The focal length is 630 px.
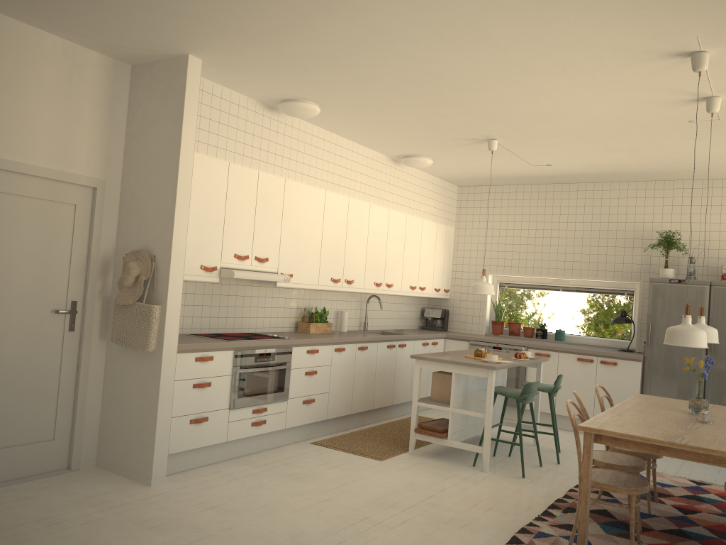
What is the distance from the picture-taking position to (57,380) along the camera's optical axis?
426cm

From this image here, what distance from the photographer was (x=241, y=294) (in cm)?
563

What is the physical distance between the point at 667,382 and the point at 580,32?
4.40m

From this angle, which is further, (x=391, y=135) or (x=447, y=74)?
(x=391, y=135)

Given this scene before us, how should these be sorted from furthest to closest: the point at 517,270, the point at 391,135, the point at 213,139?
the point at 517,270, the point at 391,135, the point at 213,139

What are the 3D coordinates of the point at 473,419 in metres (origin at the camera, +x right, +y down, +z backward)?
(1.01, 1.38, -5.73)

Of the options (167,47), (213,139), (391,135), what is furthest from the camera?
(391,135)

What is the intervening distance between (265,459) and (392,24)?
337cm

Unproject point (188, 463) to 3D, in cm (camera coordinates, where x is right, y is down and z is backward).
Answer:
(-126, 142, -455)

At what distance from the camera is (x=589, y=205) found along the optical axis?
7.58m

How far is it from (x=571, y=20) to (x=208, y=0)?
1941 mm

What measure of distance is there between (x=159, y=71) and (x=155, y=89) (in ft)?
0.41

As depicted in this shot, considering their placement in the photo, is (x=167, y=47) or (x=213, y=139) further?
(x=213, y=139)

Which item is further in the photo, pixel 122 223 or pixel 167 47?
pixel 122 223

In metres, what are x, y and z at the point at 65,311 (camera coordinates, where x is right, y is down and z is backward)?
(-1.99, 0.29, -4.21)

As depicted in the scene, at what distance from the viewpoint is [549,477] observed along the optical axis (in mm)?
5083

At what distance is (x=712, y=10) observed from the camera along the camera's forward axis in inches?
122

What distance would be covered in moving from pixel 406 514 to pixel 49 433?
2.44 metres

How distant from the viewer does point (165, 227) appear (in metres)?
4.26

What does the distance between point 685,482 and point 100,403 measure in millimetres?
4688

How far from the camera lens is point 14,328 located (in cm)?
400

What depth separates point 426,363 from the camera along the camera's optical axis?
546 centimetres

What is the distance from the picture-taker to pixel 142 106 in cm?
448
